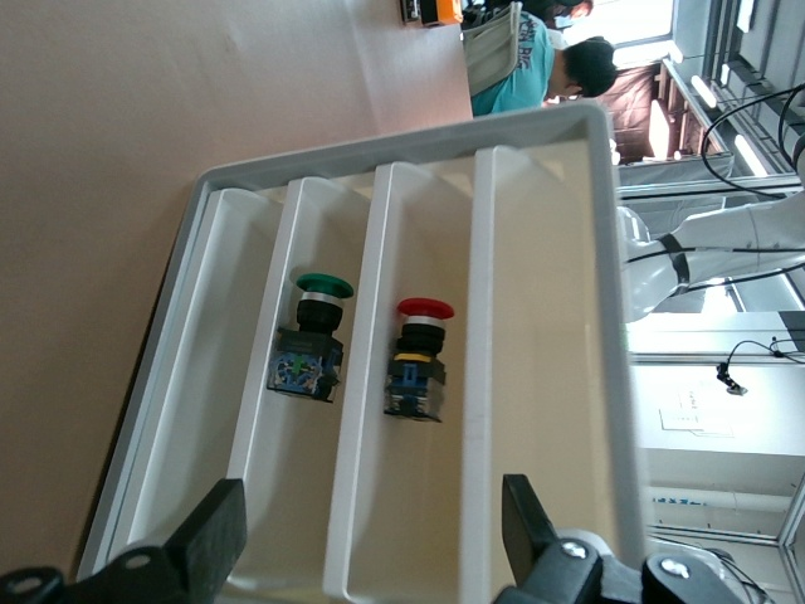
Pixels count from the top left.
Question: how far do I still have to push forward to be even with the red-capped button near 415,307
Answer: Roughly 15.0 centimetres.

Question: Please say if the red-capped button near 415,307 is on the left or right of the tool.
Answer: Right.

